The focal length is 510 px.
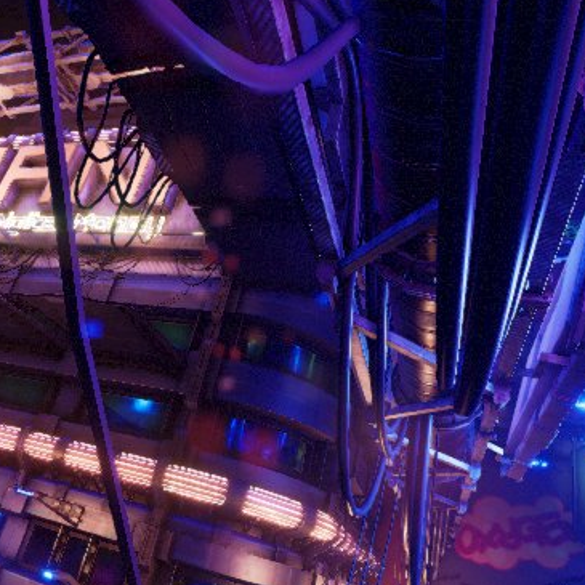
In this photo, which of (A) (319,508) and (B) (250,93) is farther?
(A) (319,508)

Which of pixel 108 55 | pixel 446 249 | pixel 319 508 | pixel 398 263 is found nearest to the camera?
pixel 446 249

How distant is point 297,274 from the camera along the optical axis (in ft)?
52.6

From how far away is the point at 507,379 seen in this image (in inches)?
291

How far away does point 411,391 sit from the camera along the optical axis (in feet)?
30.9

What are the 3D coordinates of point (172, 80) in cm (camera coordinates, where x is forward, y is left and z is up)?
(1023, 247, 423)

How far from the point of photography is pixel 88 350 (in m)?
1.06

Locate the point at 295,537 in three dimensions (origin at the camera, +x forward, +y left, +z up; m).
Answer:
(15.49, -0.01, -7.49)

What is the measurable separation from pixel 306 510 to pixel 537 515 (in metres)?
22.8

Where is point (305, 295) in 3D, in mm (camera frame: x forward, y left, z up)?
(16346, -293, -130)

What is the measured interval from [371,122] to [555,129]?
2.40m

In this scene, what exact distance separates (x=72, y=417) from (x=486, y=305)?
57.3 feet

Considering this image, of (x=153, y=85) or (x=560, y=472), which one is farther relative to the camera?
(x=560, y=472)

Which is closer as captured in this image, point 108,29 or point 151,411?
point 108,29

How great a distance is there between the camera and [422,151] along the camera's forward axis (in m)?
4.26

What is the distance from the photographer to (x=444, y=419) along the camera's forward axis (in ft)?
32.1

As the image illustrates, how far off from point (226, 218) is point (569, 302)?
903cm

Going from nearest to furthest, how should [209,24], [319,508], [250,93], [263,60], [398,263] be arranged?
1. [250,93]
2. [263,60]
3. [398,263]
4. [209,24]
5. [319,508]

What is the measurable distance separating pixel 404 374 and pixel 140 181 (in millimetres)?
13825

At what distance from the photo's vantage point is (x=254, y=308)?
17.2 meters

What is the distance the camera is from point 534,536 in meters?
31.1

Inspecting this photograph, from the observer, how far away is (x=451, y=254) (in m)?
2.25

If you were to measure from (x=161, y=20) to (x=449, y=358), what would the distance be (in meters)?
2.53
